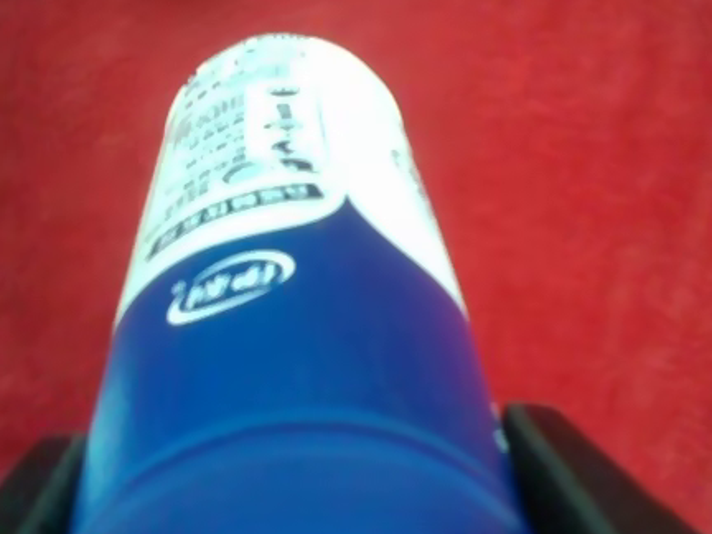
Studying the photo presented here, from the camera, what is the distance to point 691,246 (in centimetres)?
34.4

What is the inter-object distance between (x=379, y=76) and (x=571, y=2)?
0.07 m

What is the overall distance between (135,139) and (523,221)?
0.14 metres

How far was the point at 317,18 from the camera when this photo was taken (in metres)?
0.34

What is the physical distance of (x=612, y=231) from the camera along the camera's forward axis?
346 millimetres

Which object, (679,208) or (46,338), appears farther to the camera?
(46,338)

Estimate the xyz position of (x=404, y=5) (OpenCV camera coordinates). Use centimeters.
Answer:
(1.6, -8.6, 33.4)

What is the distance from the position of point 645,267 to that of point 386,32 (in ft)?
0.39

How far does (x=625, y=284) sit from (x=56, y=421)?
0.712ft

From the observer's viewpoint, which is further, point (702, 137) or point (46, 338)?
point (46, 338)

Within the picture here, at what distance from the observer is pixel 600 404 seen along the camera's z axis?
36.2cm

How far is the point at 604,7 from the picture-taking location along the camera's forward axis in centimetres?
32.8

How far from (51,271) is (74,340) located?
2.7 cm

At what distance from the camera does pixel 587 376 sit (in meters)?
0.36

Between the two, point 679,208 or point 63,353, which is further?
point 63,353

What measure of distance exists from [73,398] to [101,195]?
8.0 cm

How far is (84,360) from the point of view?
0.38m

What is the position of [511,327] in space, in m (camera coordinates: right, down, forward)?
(0.055, 0.021, 0.358)

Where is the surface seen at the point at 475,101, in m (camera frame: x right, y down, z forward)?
(0.040, -0.056, 0.340)

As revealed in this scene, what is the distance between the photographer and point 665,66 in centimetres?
33.1

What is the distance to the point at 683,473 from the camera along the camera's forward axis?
0.37 meters
